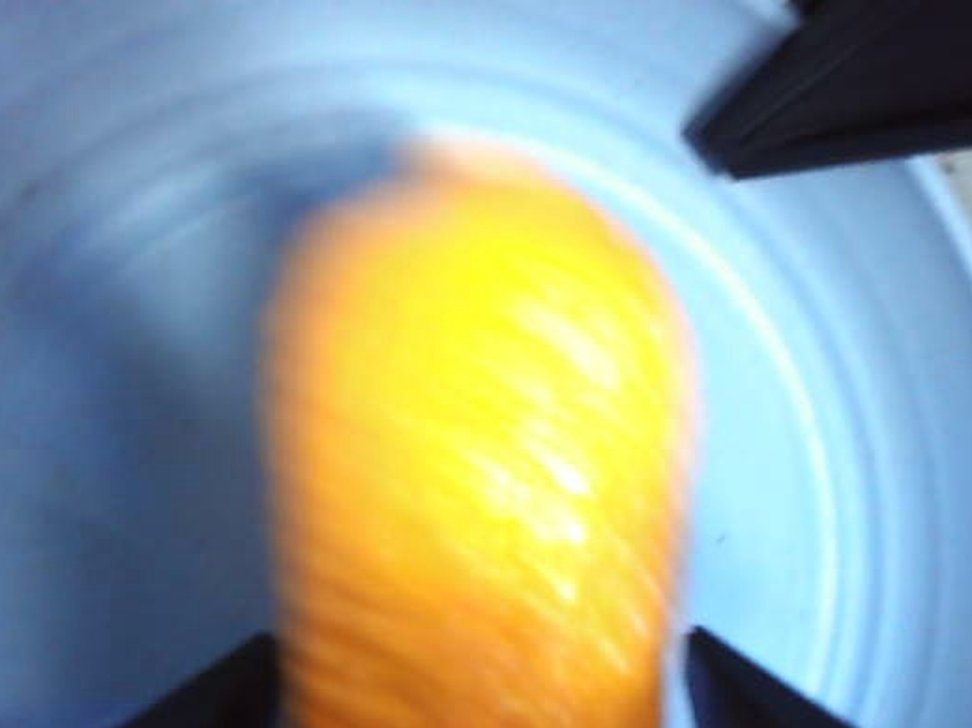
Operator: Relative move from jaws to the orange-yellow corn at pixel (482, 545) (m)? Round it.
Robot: left: 0.00 m / up: 0.02 m / back: 0.01 m
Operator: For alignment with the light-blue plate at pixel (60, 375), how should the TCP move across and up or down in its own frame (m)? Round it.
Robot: left: 0.07 m / up: 0.04 m
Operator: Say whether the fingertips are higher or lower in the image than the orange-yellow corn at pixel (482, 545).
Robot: lower
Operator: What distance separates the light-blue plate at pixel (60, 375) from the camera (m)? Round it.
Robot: 0.13 m
